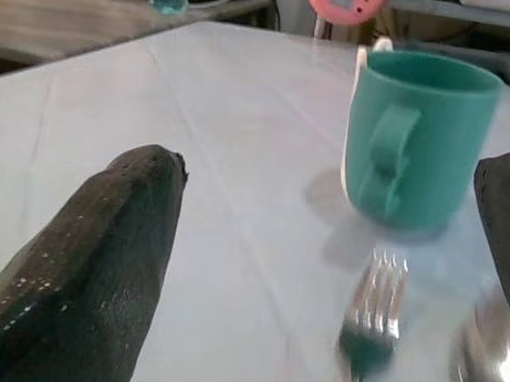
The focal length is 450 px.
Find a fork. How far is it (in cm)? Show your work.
Pixel: (370, 324)
Endpoints: (343, 323), (396, 341)
Size in pixels = √((396 − 343)² + (341 − 323)²) = 56 px
True size ≈ 2.3 cm
Depth = focal length × true size / size in pixels = 450 × 2.3 / 56 = 18.5 cm
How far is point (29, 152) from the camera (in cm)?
29.8
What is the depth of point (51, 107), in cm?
36.9
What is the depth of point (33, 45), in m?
0.53
